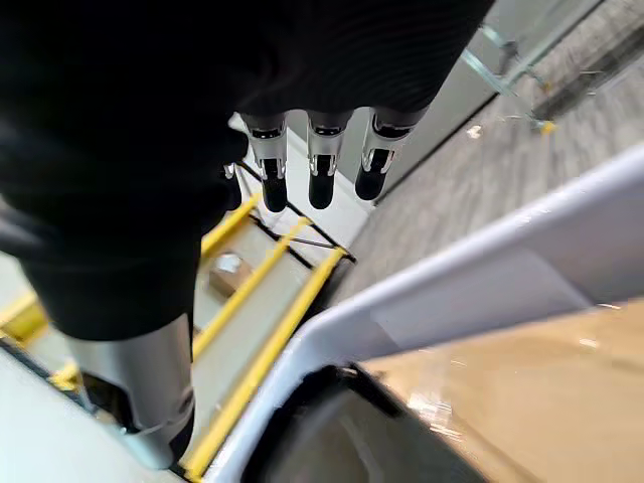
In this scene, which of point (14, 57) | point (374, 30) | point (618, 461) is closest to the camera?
point (14, 57)

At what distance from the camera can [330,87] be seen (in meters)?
0.073

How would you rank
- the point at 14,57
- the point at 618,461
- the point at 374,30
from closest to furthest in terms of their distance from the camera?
the point at 14,57, the point at 374,30, the point at 618,461

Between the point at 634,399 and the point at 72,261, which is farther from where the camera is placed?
the point at 634,399

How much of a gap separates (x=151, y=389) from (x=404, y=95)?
9.4 cm

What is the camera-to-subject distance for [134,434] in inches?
3.20

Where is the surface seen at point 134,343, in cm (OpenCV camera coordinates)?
(-3.7, 1.9, 6.9)

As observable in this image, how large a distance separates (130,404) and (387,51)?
9.7 cm

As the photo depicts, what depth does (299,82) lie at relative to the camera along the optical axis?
7.1 centimetres

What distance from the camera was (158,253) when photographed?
0.198ft

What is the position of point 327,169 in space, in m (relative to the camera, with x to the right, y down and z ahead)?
(0.012, -0.049, 0.178)

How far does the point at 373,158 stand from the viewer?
0.157 meters

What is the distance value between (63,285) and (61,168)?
0.071 feet

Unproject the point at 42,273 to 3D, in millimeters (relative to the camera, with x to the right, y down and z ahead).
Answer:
(-46, 3, 56)

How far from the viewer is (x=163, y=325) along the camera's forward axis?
0.231 ft

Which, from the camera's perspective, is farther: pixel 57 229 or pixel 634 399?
pixel 634 399

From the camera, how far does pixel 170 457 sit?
0.095 metres

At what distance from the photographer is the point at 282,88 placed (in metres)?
0.071

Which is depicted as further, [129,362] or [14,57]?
[129,362]

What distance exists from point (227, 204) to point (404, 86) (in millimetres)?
50

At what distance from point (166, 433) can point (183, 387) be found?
0.015 meters

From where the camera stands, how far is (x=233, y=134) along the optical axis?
62mm
